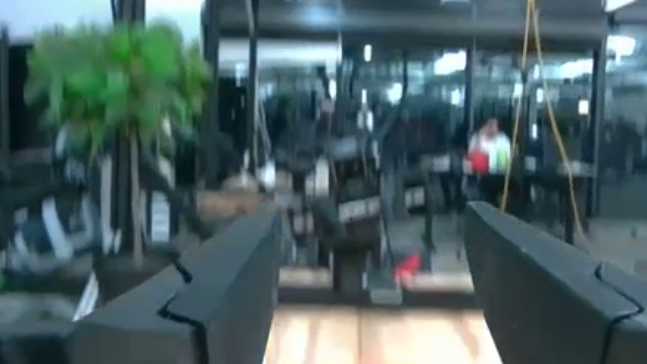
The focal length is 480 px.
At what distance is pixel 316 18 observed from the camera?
4.274 m

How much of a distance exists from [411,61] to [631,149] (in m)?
2.131

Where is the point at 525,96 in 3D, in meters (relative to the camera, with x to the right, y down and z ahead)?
(1.869, -0.791, 4.307)

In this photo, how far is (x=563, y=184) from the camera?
4.095 meters

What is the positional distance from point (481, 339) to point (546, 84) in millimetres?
4201

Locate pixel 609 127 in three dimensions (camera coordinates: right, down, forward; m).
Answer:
(2.593, -0.494, 4.200)

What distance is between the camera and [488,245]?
9.4cm

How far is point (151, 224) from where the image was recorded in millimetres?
755

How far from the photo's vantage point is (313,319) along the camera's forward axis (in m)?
0.733

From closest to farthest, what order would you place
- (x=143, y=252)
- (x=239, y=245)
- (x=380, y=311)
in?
(x=239, y=245) → (x=143, y=252) → (x=380, y=311)

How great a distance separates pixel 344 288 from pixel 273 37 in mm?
3820

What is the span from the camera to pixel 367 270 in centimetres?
79.2

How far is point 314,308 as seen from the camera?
772 millimetres

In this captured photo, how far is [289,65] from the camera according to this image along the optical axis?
14.090ft

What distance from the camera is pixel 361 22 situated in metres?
4.286

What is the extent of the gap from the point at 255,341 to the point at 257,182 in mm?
2148

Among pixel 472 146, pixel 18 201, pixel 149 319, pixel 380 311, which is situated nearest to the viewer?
pixel 149 319

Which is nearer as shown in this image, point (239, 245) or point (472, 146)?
point (239, 245)

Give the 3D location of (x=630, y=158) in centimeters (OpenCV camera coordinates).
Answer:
(275.9, -21.2, 417.6)

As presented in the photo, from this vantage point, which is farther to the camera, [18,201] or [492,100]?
[492,100]

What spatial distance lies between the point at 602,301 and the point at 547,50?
4.838 metres

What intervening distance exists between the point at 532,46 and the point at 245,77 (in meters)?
2.644

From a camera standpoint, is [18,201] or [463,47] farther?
[463,47]
